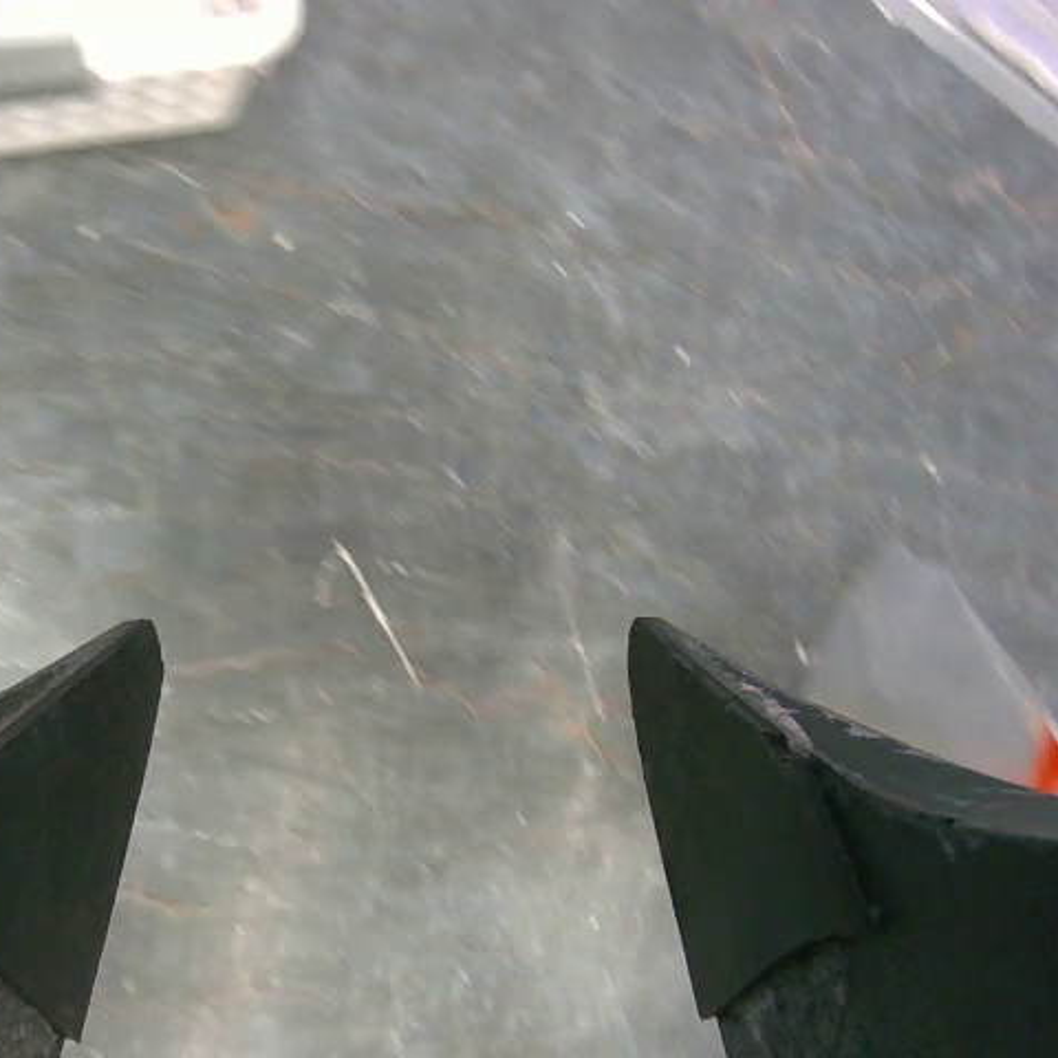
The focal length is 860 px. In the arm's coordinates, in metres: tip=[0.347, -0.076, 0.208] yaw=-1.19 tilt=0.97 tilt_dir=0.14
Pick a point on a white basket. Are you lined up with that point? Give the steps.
White basket: at (173, 67)
Going straight down, the gripper lands at: (229, 602)
Error right in the picture ≈ -0.030 m
Error up in the picture ≈ 0.157 m
Picture right, in the arm's axes = (cos(yaw), sin(yaw)) = (cos(-1.19), sin(-1.19)) = (0.372, -0.928)
Picture up, in the arm's axes = (-sin(yaw), cos(yaw)) = (0.928, 0.372)
Move = error right × picture right + error up × picture up = -0.030 × (0.372, -0.928) + 0.157 × (0.928, 0.372) = (0.135, 0.086) m
Target = tip + move = (0.347, -0.076) + (0.135, 0.086) = (0.482, 0.010) m
Distance to move = √(0.135² + 0.086²) = 0.160 m
Lined up (within 0.02 m)? 0.160 ≥ 0.02, so no
